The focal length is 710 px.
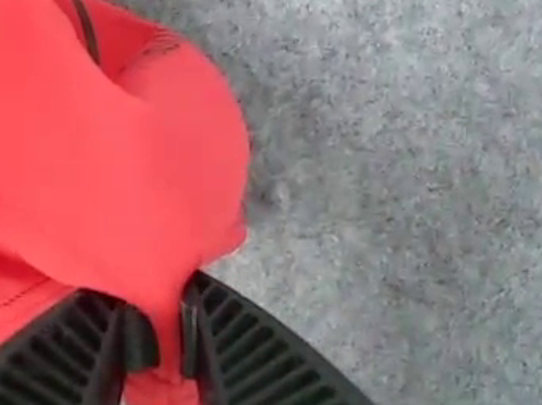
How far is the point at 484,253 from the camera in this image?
32.1cm

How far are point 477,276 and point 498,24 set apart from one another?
108mm

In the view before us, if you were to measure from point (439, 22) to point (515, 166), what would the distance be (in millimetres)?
72

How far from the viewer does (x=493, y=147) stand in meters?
0.313

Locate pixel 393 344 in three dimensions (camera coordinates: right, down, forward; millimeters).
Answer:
(53, 61, 318)

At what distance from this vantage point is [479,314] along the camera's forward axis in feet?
1.073

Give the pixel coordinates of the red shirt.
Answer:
[13,102]

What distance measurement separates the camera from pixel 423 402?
1.076 ft

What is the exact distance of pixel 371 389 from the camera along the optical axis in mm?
319

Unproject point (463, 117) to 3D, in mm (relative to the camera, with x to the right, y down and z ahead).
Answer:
(81, -36, 307)

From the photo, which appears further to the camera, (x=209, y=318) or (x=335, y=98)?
(x=335, y=98)

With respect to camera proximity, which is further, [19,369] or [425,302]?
[425,302]

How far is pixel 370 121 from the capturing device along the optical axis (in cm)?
29.5

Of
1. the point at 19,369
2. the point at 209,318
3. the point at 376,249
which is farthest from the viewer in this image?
the point at 376,249

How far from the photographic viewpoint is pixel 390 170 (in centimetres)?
30.2

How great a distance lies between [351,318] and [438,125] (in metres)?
0.089

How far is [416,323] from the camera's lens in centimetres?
31.9

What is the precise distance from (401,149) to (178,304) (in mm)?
189
